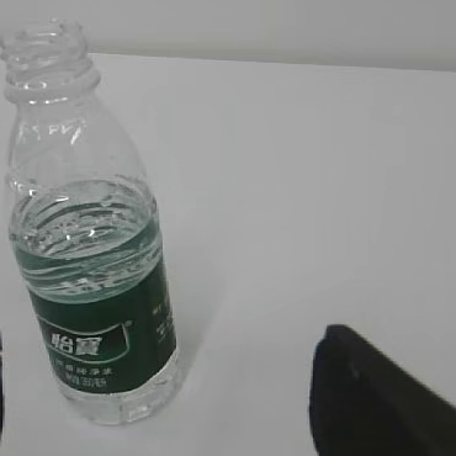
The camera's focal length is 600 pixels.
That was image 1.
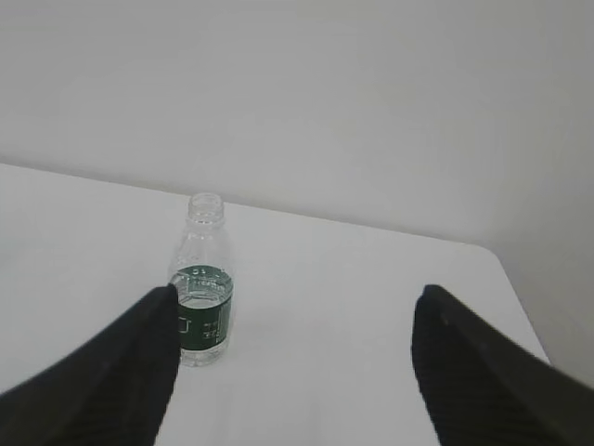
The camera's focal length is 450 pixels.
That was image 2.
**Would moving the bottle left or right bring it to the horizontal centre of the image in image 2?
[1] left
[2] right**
[2]

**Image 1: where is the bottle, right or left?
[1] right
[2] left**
[2]

